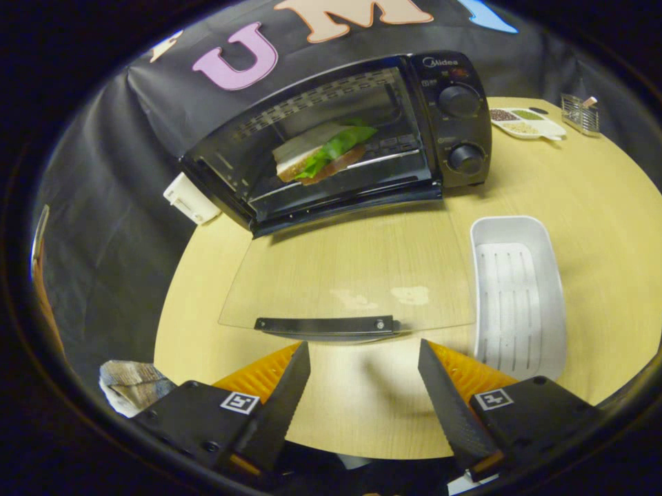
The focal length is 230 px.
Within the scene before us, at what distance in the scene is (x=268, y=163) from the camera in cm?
35.0

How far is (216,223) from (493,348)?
62.4 centimetres

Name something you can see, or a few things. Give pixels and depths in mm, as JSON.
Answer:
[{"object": "black toaster oven", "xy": [341, 138], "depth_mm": 224}]

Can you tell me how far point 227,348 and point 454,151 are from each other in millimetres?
382

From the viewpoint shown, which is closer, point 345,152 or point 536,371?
point 536,371

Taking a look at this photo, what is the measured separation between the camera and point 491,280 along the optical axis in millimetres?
158

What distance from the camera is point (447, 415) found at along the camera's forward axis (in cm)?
6.0

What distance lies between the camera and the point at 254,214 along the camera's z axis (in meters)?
0.322

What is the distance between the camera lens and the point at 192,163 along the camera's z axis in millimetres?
229

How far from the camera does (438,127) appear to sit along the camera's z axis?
160 millimetres

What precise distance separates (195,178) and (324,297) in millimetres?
239

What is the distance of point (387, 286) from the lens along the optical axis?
20.9 centimetres

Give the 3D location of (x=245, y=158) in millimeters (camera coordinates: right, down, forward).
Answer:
(-136, -156, 306)

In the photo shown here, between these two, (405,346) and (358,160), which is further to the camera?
(358,160)

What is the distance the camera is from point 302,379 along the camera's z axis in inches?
4.51

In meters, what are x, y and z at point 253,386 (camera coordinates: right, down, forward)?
(-0.040, 0.073, 0.082)

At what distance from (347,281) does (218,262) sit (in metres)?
0.294
